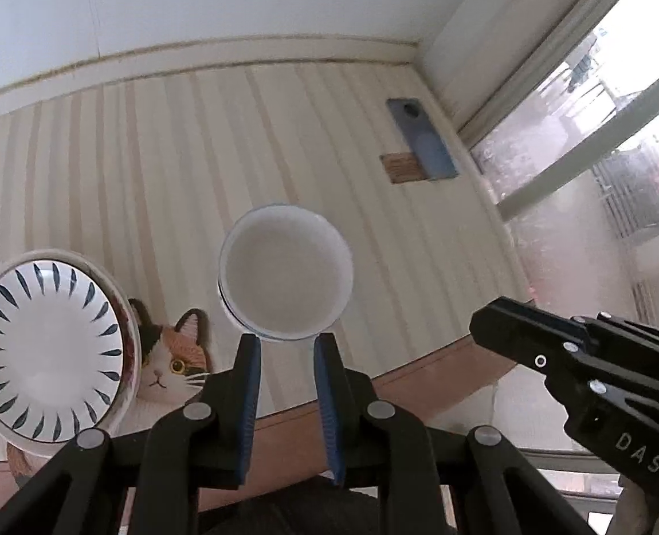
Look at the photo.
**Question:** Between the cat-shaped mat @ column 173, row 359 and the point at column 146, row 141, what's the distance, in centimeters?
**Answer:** That's roughly 25.6cm.

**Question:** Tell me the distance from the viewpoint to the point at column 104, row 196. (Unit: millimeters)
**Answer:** Approximately 326mm.

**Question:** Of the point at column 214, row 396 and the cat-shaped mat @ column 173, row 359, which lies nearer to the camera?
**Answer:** The point at column 214, row 396 is in front.

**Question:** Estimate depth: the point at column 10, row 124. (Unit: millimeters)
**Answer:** About 294mm.

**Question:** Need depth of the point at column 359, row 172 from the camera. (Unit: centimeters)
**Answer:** Around 44.6cm.

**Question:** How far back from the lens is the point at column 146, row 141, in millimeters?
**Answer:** Its depth is about 360mm.

